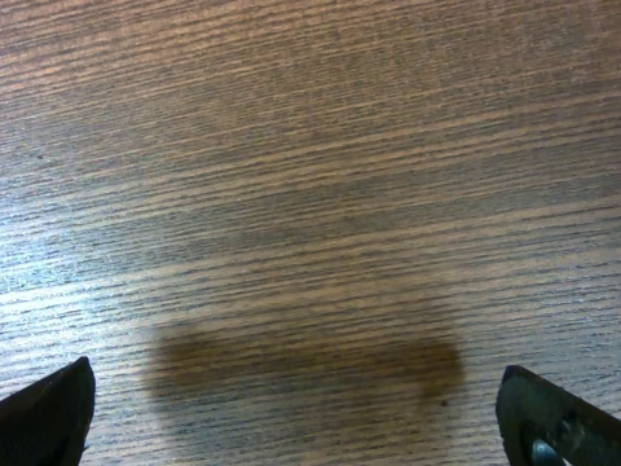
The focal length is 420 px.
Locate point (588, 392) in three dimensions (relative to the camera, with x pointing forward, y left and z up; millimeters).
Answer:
(109, -71, -41)

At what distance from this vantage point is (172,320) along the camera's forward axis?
0.368 ft

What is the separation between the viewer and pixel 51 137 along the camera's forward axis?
0.375 feet

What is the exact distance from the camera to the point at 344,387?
11.0cm

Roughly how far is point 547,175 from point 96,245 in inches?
4.82

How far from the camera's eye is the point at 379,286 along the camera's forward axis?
111 mm

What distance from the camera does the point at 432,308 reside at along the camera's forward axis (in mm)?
111

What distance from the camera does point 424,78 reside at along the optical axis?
0.373ft

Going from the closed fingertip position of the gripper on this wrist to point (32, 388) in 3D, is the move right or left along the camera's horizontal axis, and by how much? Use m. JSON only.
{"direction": "left", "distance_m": 0.048}

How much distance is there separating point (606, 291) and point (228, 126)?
0.356 feet

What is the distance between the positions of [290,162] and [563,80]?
2.98 inches

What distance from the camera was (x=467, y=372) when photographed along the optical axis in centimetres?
11.0

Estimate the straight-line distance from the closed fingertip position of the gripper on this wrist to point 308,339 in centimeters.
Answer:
1.8

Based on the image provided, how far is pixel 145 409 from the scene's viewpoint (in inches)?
4.38

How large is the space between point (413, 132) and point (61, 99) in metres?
0.10

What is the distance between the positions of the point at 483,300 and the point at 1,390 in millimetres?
133

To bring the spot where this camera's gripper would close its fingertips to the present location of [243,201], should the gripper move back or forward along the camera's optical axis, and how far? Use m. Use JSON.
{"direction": "forward", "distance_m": 0.018}

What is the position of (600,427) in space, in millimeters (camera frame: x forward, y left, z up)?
(67, -46, -31)

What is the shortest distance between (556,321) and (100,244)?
0.12m

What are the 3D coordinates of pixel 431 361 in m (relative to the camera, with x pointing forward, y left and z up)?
(0.110, -0.031, -0.034)

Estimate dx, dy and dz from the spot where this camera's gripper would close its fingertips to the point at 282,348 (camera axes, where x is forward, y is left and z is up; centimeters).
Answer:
(1.6, 0.4, 0.4)

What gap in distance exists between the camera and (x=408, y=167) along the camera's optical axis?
4.43 inches
